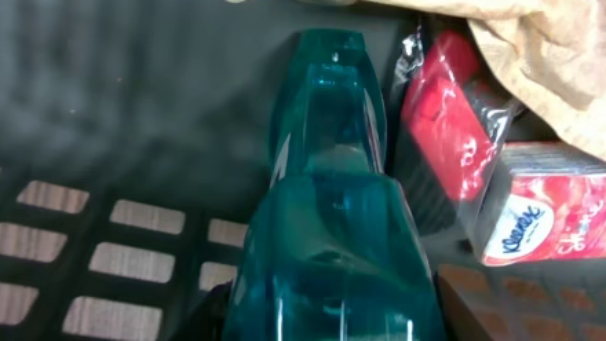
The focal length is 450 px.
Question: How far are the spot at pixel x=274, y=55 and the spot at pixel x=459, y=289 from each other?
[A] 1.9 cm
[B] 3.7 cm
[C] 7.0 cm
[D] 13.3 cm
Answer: [D] 13.3 cm

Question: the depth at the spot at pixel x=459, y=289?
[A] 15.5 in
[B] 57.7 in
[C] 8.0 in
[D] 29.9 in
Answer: [C] 8.0 in

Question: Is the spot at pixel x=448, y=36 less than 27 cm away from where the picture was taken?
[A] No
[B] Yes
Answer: [B] Yes

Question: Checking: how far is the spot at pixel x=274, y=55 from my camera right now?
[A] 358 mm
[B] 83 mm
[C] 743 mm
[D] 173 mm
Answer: [D] 173 mm

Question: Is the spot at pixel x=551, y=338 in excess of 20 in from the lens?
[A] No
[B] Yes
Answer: [A] No

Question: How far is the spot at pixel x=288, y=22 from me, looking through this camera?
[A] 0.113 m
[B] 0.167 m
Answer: [B] 0.167 m

